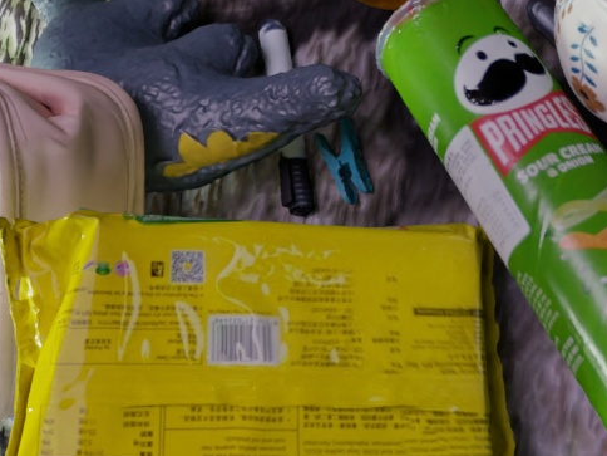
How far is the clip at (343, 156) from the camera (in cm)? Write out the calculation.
Opposite edges: (320, 129), (358, 204)
Actual size across the line of sight: about 4.8 cm
Apparent size = sqrt((358 - 320)^2 + (204 - 129)^2) = 84 px
Focal length: about 1150 px
Depth = focal length * actual size / apparent size = 1150 * 4.8 / 84 = 65.7 cm
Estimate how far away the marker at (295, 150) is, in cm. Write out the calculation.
Opposite edges: (272, 19), (300, 217)
Actual size across the line of sight: about 11.9 cm
Apparent size = sqrt((300 - 272)^2 + (217 - 19)^2) = 200 px
Depth = focal length * actual size / apparent size = 1150 * 11.9 / 200 = 68.4 cm
